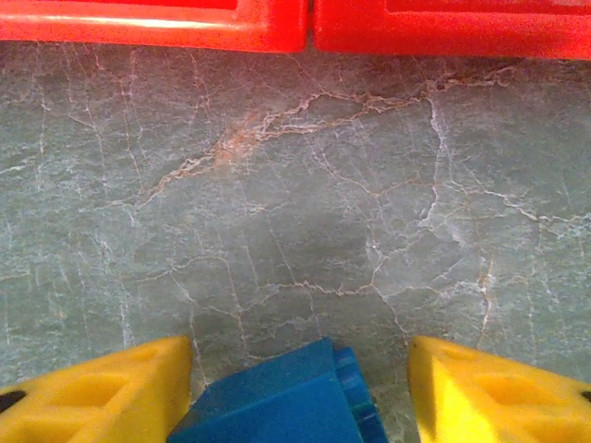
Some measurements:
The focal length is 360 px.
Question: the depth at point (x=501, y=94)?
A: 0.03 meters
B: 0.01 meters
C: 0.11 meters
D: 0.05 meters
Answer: C

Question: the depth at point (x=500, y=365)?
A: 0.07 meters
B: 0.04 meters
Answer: A

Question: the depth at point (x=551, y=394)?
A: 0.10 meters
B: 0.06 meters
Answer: B

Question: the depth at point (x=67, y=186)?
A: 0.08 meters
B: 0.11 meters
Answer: B

